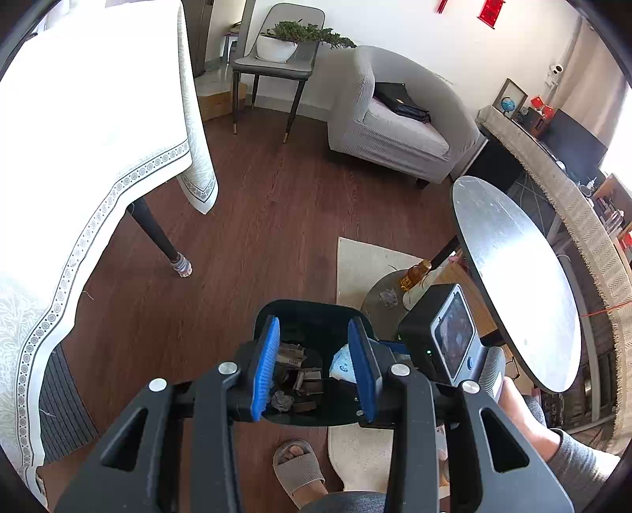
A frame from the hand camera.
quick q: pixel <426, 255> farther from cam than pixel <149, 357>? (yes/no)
Yes.
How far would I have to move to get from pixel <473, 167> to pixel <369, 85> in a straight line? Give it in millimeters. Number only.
1081
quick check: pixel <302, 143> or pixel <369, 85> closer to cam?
pixel <369, 85>
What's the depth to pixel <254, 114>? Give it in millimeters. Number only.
1378
